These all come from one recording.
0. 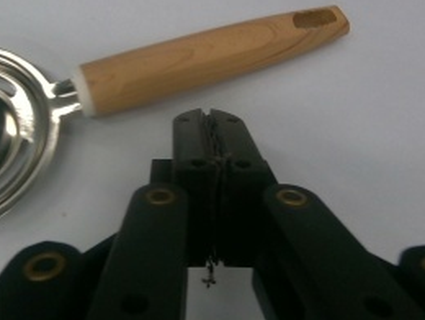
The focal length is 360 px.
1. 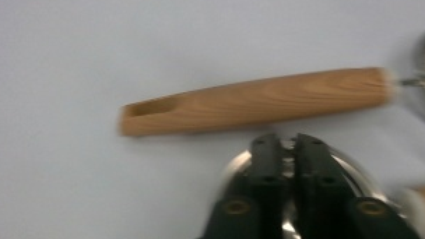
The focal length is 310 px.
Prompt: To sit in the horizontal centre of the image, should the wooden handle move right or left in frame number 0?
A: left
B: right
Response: B

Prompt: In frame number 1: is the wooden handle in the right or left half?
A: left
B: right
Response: B

